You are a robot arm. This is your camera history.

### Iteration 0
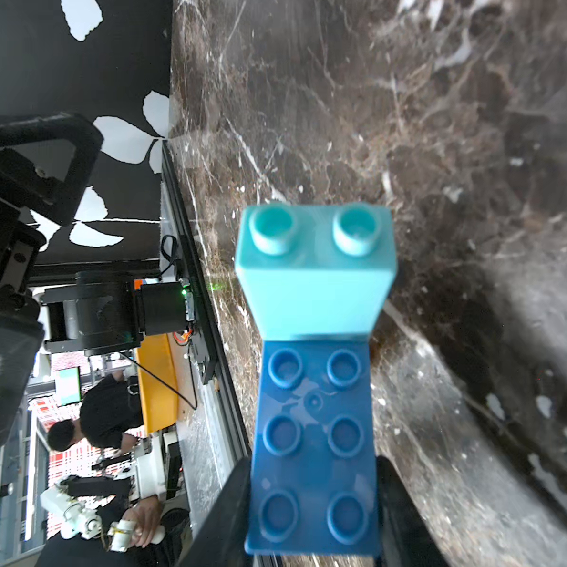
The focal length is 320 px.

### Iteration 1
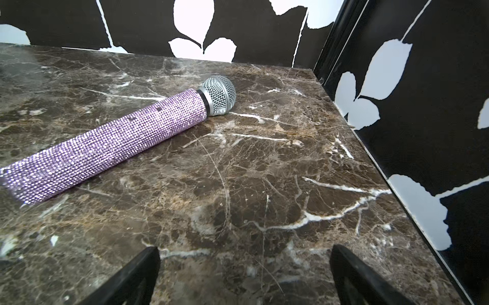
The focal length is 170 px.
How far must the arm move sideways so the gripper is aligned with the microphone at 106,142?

134 mm to the left

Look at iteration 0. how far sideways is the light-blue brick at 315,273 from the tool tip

1 mm to the right

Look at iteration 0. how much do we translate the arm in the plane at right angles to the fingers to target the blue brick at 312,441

1 mm to the right; 19 mm up

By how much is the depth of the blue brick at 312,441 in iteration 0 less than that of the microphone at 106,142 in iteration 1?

85 mm

